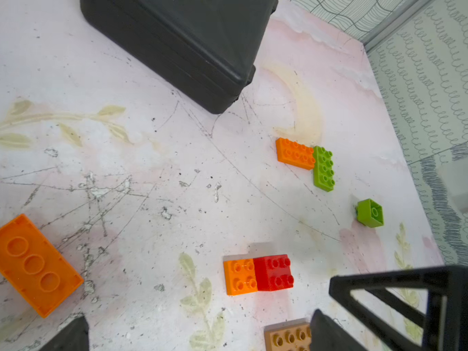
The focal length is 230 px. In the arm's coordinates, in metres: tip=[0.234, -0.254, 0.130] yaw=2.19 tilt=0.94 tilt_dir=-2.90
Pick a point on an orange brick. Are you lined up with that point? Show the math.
Orange brick: at (17, 249)
Spot straight below the gripper: (138, 315)
Gap right in the image ≈ -0.089 m
Gap up in the image ≈ 0.042 m
Image right, in the arm's axes = (cos(yaw), sin(yaw)) = (cos(2.19), sin(2.19)) = (-0.580, 0.814)
Image up, in the arm's axes = (-sin(yaw), cos(yaw)) = (-0.814, -0.580)
Move = gap right × image right + gap up × image up = -0.089 × (-0.580, 0.814) + 0.042 × (-0.814, -0.580) = (0.017, -0.097) m
Target = tip + move = (0.234, -0.254) + (0.017, -0.097) = (0.251, -0.351) m
Length of the move = √(0.017² + (-0.097)²) = 0.098 m
Lined up (within 0.02 m)? 0.098 ≥ 0.02, so no
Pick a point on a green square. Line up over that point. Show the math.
Green square: at (368, 210)
Spot straight below the gripper: (138, 315)
Gap right in the image ≈ 0.332 m
Gap up in the image ≈ 0.127 m
Image right, in the arm's axes = (cos(yaw), sin(yaw)) = (cos(2.19), sin(2.19)) = (-0.580, 0.814)
Image up, in the arm's axes = (-sin(yaw), cos(yaw)) = (-0.814, -0.580)
Move = gap right × image right + gap up × image up = 0.332 × (-0.580, 0.814) + 0.127 × (-0.814, -0.580) = (-0.296, 0.197) m
Target = tip + move = (0.234, -0.254) + (-0.296, 0.197) = (-0.062, -0.057) m
Length of the move = √((-0.296)² + 0.197²) = 0.356 m
Lined up to begin with (within 0.02 m)? 0.356 ≥ 0.02, so no
